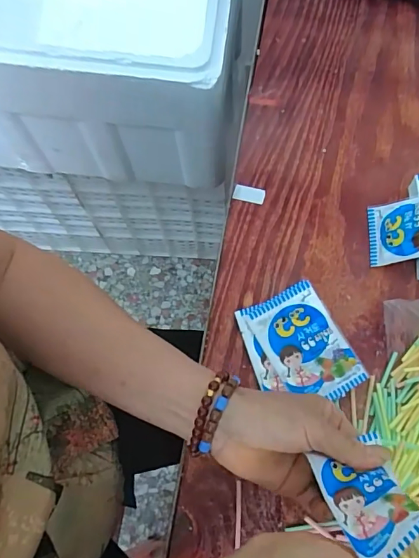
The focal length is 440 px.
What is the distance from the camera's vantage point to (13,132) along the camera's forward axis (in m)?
0.647

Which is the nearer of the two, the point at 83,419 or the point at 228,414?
the point at 228,414

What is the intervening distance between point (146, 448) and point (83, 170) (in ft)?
1.398

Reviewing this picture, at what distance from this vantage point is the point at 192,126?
577mm

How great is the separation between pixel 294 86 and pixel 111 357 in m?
0.381

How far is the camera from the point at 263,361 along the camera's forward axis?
1.319 feet

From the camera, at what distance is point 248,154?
490mm

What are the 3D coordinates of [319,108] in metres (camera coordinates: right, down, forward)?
(0.128, -0.196, 0.511)

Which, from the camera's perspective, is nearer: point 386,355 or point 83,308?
point 83,308

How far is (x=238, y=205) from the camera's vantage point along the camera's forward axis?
18.50 inches

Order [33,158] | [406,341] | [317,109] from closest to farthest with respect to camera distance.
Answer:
[406,341], [317,109], [33,158]

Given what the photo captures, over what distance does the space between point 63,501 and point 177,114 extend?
438mm

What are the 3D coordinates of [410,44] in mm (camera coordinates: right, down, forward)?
(248, -287, 535)

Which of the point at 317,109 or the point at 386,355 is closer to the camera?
the point at 386,355

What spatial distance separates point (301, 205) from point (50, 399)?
1.015ft

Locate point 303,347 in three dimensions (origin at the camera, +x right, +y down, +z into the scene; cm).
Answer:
(8.8, 6.4, 40.1)

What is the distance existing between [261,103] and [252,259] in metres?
0.196

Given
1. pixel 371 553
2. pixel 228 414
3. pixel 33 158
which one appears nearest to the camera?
pixel 371 553

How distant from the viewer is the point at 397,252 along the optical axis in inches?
16.52

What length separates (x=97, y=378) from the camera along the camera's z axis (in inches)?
13.48

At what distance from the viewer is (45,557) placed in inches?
14.88

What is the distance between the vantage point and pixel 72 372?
0.347m

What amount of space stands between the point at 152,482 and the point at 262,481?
72.3 cm
